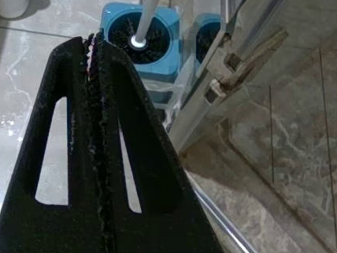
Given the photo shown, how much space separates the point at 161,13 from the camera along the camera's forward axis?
65.4cm

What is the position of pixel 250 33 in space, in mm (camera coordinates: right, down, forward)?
(64, -76, 429)

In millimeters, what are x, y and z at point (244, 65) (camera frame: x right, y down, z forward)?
(64, -55, 470)

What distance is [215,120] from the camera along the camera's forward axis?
1.908ft

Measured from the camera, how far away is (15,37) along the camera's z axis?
2.552ft

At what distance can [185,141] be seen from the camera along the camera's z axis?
63.3cm

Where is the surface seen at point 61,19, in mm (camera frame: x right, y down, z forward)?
(-174, -178, 811)

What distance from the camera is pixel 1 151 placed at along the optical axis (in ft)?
2.323

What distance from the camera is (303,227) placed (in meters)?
0.758

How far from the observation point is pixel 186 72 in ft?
1.989

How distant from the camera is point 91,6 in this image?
83.5 cm

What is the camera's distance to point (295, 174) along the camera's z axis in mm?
778

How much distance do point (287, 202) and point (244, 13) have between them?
1.317 feet
